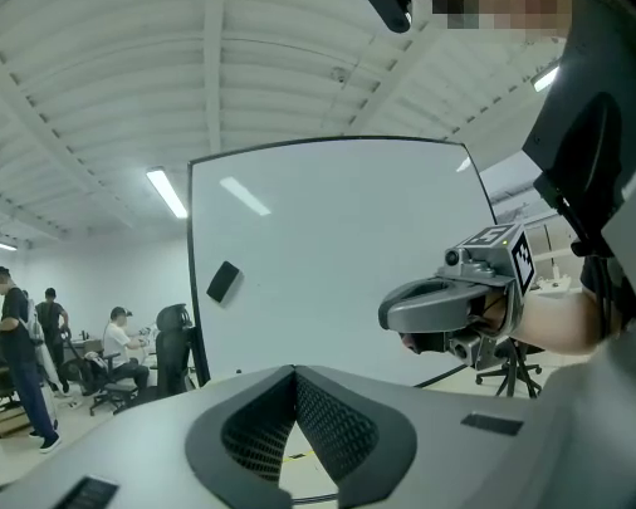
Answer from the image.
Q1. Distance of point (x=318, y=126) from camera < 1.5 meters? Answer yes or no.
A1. No

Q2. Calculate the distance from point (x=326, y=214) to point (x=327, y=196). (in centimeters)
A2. Best guess: 6.2 centimeters.

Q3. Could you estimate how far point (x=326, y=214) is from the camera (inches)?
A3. Maybe 23.3 inches.

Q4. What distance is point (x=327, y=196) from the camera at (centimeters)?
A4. Close to 60.6 centimeters.

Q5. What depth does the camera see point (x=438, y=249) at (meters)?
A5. About 0.635 meters from the camera.

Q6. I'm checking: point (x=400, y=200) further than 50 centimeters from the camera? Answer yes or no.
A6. Yes

